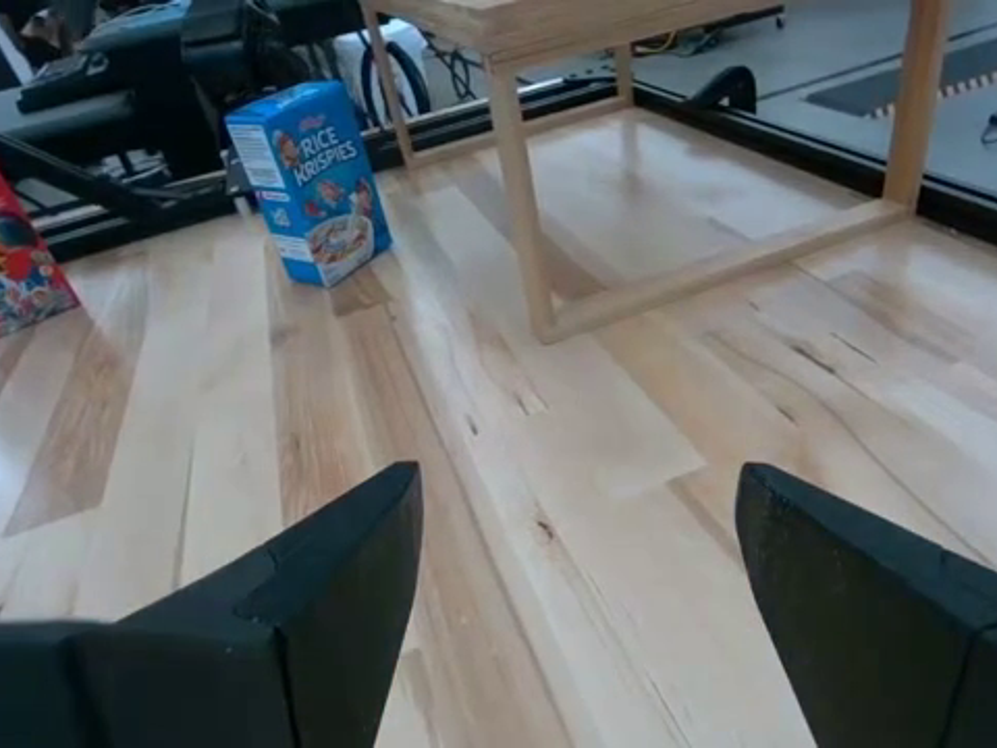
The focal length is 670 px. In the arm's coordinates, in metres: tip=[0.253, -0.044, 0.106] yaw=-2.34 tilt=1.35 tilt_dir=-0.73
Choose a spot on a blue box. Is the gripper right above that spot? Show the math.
Blue box: pixel (310, 181)
Going straight down, the gripper lands: below the image
Offset right in the image: about -0.159 m
Offset up in the image: about 0.372 m
Image right, in the arm's axes = (cos(yaw), sin(yaw)) = (cos(-2.34), sin(-2.34)) = (-0.696, -0.718)
Image up, in the arm's axes = (-sin(yaw), cos(yaw)) = (0.718, -0.696)
Move = offset right * image right + offset up * image up = -0.159 * (-0.696, -0.718) + 0.372 * (0.718, -0.696) = (0.378, -0.145) m
Goal = tip + move = (0.253, -0.044) + (0.378, -0.145) = (0.631, -0.189) m
Length of the move = sqrt(0.378^2 + (-0.145)^2) = 0.405 m
Lined up (within 0.02 m)? 0.405 >= 0.02, so no
